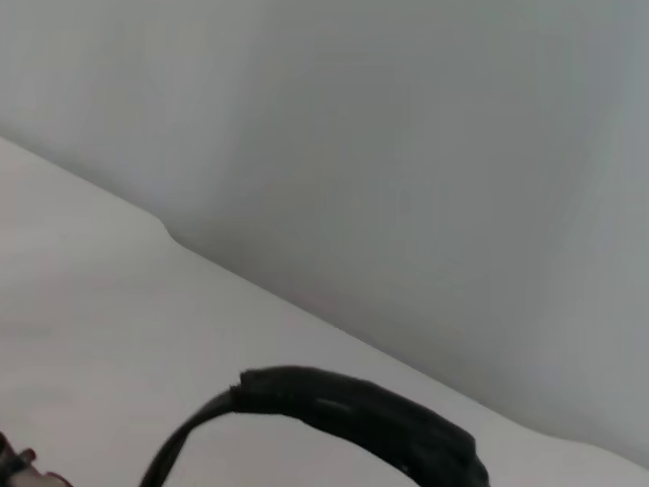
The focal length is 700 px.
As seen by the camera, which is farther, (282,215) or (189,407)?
(282,215)

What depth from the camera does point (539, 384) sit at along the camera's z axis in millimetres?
489

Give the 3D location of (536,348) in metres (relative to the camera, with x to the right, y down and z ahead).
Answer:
(0.145, 0.071, 0.483)

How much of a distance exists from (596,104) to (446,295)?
0.165 meters

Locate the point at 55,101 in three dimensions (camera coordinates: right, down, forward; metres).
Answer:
(-0.264, -0.139, 0.693)

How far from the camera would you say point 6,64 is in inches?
28.29

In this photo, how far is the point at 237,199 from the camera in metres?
0.594

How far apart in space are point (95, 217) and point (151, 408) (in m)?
0.259

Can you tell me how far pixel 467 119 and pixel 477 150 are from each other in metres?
0.022

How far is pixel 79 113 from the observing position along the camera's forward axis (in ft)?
2.224

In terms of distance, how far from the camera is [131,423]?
0.383 metres

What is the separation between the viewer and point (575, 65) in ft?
1.411

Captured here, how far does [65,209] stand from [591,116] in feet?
1.401

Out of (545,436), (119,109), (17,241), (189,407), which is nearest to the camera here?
(189,407)

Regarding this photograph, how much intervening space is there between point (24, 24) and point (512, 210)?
51.1 centimetres

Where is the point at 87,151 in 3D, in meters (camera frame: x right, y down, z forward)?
(-0.229, -0.089, 0.682)

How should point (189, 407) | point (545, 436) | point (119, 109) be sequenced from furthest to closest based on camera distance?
point (119, 109) → point (545, 436) → point (189, 407)

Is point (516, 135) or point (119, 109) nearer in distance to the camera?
point (516, 135)

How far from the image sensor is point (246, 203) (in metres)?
0.589

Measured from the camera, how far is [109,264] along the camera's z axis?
1.769 ft

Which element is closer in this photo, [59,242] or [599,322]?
[599,322]

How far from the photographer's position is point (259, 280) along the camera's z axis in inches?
23.39

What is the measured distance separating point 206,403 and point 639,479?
0.906 feet
